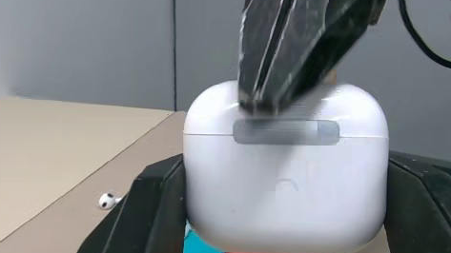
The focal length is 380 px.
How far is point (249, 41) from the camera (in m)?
0.074
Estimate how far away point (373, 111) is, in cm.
8.6
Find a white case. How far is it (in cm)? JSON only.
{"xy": [290, 183], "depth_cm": 8.8}
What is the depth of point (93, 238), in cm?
6.6
